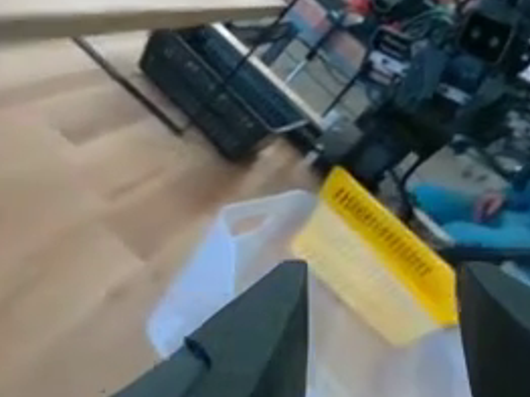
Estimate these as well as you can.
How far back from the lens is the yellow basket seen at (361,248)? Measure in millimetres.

It's roughly 537 millimeters from the lens.

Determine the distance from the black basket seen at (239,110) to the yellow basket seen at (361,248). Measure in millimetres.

About 173 millimeters, straight-line.

